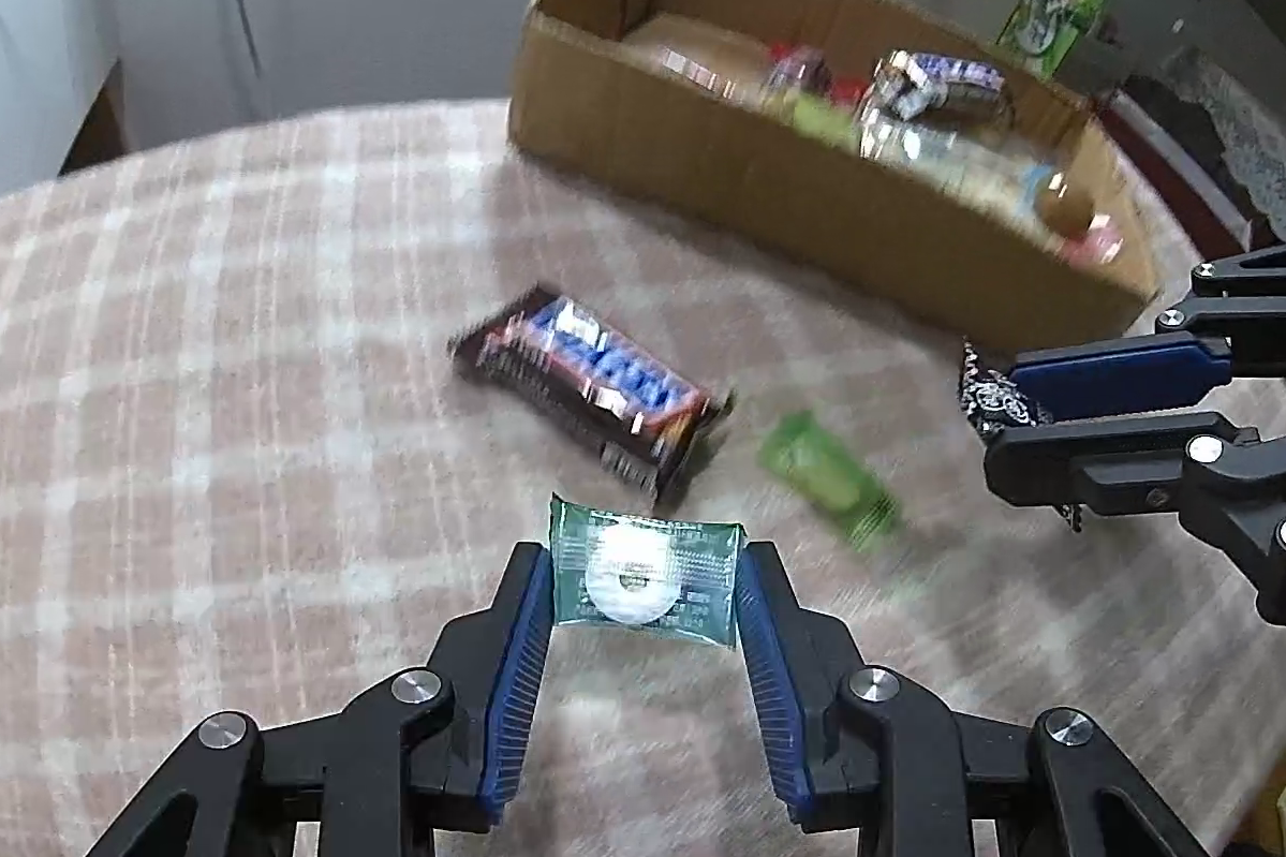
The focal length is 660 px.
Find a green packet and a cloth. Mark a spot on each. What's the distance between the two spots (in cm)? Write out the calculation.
Green packet: at (618, 571), depth ≈ 12.1 cm
Cloth: at (165, 459), depth ≈ 15.3 cm
Difference in the image plane ≈ 13.4 cm
Depth difference = 15.3 - 12.1 = 3.2 cm
Distance = √(difference in the image plane² + depth difference²) = √(13.4² + 3.2²) = 13.8 cm
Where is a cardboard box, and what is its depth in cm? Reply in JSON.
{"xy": [594, 106], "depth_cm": 21.2}
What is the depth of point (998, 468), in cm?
12.8
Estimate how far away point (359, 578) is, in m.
0.15
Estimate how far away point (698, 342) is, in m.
0.21
